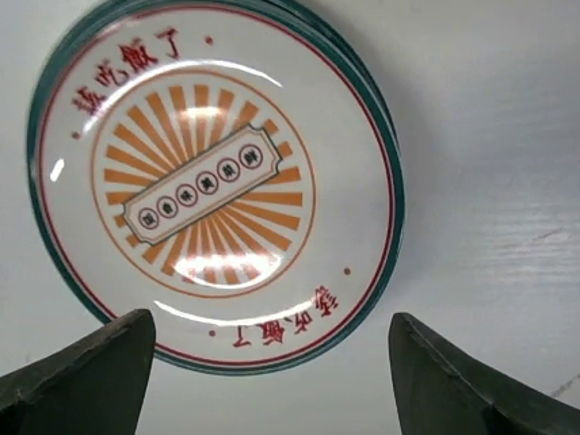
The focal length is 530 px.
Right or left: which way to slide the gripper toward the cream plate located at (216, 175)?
Left.
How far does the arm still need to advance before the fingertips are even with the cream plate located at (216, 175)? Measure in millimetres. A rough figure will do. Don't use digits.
One hundred twelve millimetres.
